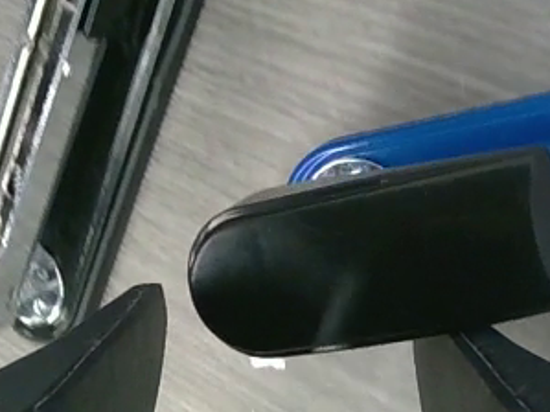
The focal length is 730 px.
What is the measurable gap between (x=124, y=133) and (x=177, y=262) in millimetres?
40

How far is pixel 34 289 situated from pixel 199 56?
92 mm

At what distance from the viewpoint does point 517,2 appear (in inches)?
6.01

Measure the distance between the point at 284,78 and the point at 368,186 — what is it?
0.075 meters

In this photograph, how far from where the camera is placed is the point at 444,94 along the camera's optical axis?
164mm

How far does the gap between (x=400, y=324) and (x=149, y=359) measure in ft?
0.164

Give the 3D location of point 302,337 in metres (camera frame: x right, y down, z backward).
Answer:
(0.005, 0.022, -0.122)

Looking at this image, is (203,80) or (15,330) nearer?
(203,80)

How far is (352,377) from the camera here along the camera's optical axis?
0.190 metres

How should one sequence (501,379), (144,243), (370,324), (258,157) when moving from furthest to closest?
(144,243), (258,157), (370,324), (501,379)

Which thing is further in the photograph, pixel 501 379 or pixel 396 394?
pixel 396 394

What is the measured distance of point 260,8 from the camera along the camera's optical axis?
0.594ft

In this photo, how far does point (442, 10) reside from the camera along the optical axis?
16.0 centimetres

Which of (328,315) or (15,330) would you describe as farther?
(15,330)

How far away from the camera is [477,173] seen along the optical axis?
0.109 metres

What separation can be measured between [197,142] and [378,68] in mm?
55

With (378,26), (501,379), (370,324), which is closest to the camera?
(501,379)

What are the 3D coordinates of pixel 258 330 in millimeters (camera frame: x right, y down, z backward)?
(-3, 21, -124)

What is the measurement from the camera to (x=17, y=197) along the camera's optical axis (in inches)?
7.52

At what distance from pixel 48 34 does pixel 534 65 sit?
0.113 m

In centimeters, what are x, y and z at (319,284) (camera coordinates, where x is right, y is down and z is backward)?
(0.7, 1.3, -11.9)

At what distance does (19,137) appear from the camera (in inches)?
7.38

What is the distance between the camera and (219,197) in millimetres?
198
